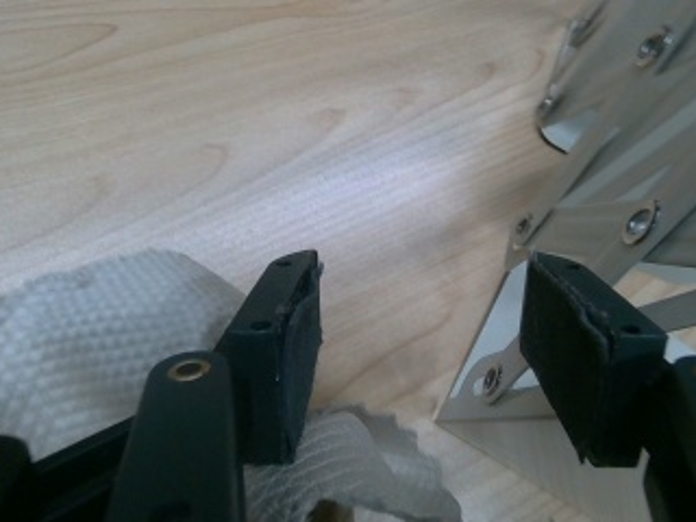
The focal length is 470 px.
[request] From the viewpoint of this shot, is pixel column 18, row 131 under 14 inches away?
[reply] Yep
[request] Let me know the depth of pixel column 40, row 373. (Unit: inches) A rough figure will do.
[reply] About 3 inches
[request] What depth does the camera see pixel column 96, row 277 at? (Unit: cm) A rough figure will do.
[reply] About 12 centimeters
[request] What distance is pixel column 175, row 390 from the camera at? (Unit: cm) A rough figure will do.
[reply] About 6 centimeters
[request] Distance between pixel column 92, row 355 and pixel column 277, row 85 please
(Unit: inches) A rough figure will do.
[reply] About 5 inches
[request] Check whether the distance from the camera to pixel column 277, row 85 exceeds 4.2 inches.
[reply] Yep
